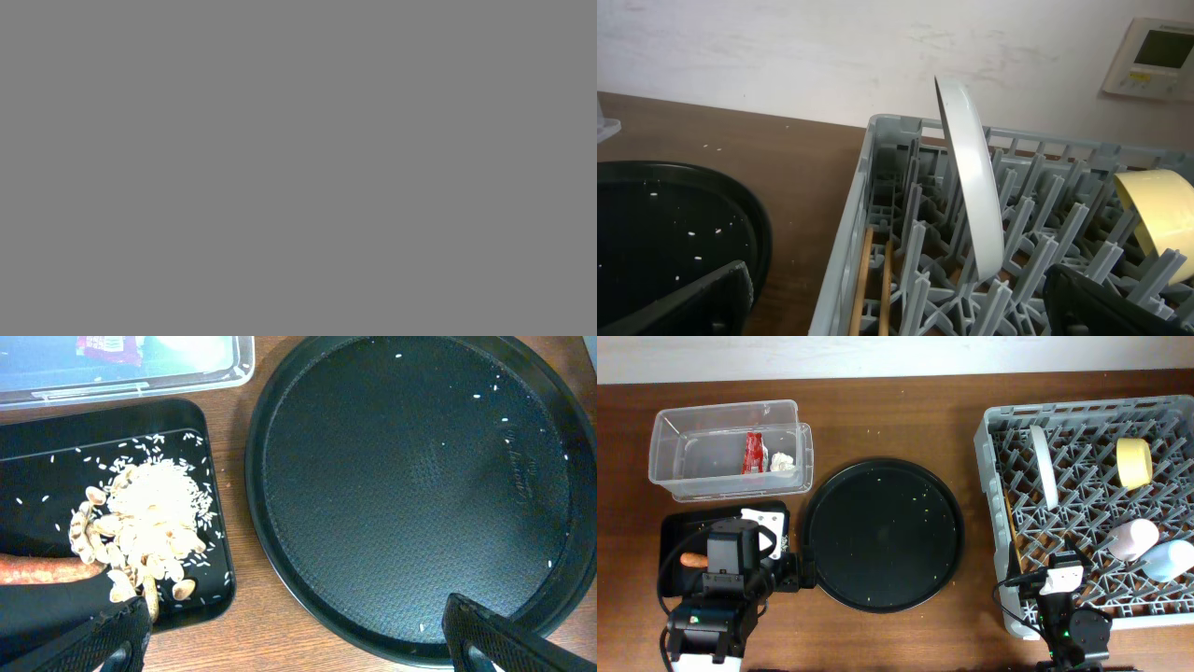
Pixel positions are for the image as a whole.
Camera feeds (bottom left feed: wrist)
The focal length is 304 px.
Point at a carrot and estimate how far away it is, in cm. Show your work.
Pixel: (38, 567)
Edges: (52, 558), (52, 583)
Size in the image = 583 - 558 = 25 px
Physical size: about 2.0 cm
Depth = focal length * physical size / size in the image = 304 * 2.0 / 25 = 24.3 cm
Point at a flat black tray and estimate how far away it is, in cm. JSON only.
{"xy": [56, 467], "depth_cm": 27.3}
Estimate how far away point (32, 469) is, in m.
0.270
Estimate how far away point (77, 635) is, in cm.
6.8
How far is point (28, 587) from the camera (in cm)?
25.2
